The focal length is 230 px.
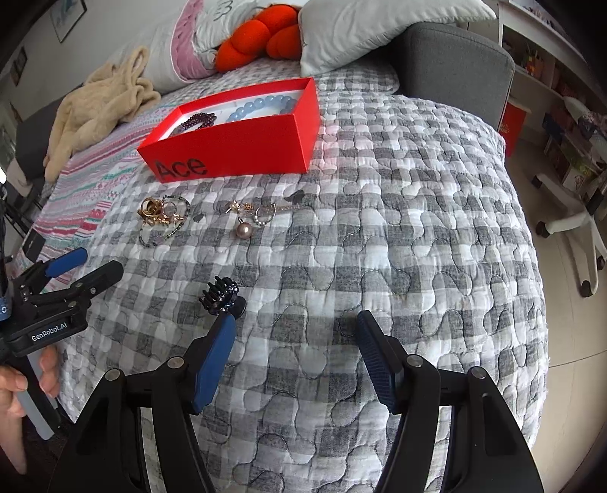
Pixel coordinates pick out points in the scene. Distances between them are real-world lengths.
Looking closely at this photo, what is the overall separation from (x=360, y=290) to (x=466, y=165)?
17.0 cm

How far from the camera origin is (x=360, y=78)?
32.7 cm

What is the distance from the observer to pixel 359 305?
12.7cm

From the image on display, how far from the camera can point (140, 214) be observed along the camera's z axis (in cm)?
19.2

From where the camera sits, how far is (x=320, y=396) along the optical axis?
0.104 metres

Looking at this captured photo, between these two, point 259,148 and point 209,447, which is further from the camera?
point 259,148

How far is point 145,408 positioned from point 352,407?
133mm

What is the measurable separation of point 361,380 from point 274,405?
0.157 feet

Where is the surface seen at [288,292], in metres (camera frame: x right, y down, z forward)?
(-0.005, 0.022, 0.138)

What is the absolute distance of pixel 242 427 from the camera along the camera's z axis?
0.326 ft

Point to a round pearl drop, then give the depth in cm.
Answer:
(242, 230), 16.2 cm

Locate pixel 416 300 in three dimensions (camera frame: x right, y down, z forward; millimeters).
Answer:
(70, 26, 121)

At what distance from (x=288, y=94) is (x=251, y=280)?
0.621 feet

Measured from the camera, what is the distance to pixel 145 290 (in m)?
0.159

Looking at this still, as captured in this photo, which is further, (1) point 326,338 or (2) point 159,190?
(2) point 159,190

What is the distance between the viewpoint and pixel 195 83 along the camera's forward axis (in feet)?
2.142

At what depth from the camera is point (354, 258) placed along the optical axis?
142 mm

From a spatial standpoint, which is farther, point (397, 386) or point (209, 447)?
point (209, 447)
